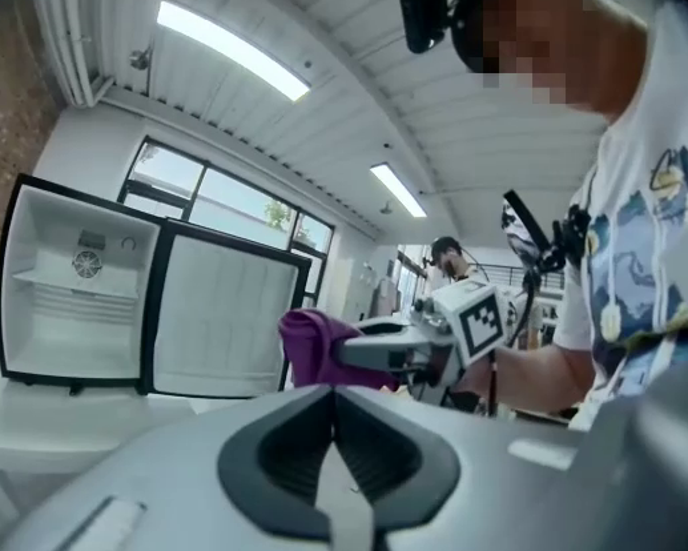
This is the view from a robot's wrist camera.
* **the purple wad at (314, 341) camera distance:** 0.19 metres.
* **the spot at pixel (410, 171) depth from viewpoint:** 2.37 metres.
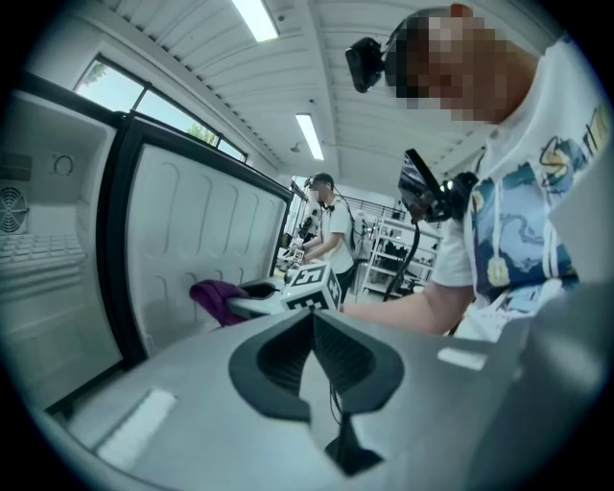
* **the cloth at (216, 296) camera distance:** 0.21 metres.
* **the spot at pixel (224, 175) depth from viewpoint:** 0.22 metres.
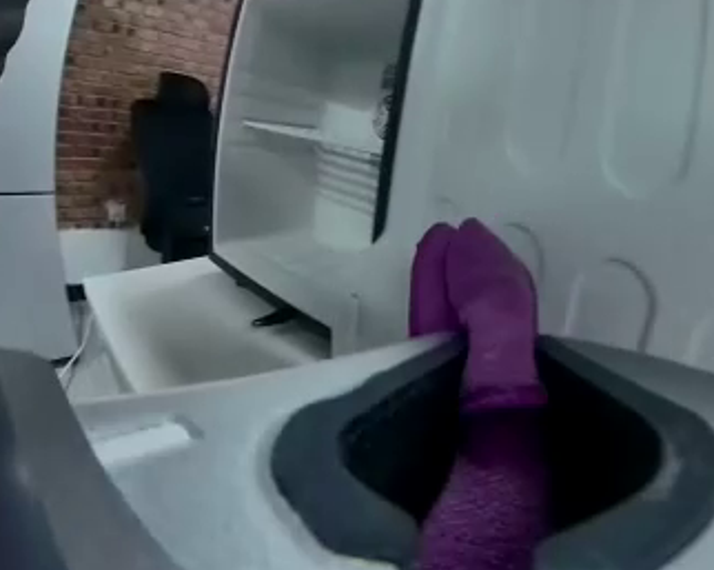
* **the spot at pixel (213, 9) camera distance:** 1.48 metres.
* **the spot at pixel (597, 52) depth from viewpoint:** 0.10 metres.
